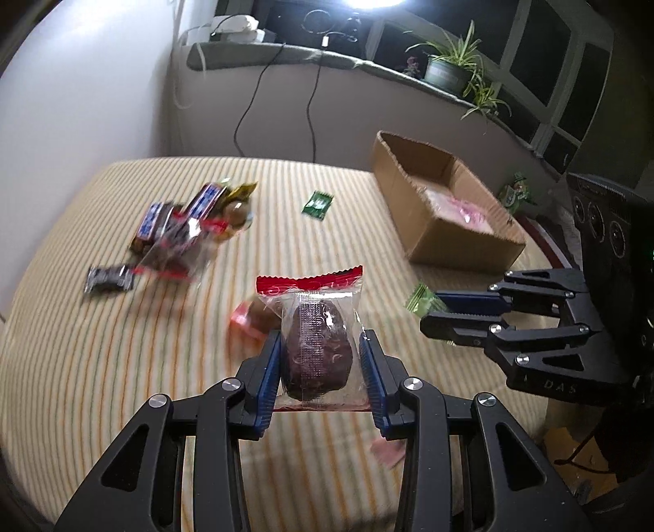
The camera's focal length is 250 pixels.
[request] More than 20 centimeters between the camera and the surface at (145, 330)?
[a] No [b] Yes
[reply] [a] No
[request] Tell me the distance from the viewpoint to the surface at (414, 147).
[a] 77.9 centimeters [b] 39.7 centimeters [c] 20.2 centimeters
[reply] [b] 39.7 centimeters
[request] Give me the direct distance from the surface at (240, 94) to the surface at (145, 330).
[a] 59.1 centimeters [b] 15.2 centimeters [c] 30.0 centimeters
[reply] [a] 59.1 centimeters
